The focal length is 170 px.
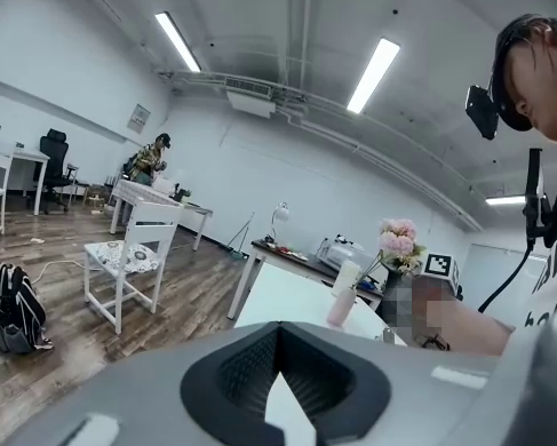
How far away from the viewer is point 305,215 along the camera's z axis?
3419 mm

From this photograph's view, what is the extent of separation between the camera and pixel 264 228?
345.4 cm

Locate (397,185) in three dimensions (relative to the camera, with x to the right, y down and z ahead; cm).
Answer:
(259.8, -86.0, 334.2)

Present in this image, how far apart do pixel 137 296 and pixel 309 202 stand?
3.079 metres

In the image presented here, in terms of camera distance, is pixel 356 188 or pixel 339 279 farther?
pixel 356 188

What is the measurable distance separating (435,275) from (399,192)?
3930 mm

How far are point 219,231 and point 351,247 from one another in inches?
109.54

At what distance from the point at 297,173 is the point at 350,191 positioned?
1.140 metres

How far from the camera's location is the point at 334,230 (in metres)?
3.379

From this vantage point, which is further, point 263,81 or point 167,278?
point 263,81

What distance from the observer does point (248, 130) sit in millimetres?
3537

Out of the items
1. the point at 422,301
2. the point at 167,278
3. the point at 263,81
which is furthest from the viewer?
the point at 263,81

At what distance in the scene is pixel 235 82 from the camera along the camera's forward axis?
2.700 m

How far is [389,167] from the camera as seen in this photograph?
302.4 centimetres

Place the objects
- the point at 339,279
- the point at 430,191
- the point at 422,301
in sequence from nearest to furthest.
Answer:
the point at 422,301 < the point at 339,279 < the point at 430,191

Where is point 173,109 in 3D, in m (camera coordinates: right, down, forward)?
(-2.674, -2.975, 3.666)

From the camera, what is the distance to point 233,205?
11.473ft

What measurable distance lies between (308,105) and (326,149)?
0.950 metres

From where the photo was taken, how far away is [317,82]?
2.725m

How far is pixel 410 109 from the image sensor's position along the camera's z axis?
242.6cm

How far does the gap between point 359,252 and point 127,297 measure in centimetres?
193.9

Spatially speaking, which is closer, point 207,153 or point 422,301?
point 422,301

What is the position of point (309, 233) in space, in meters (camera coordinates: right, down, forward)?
(0.616, 0.213, 3.404)
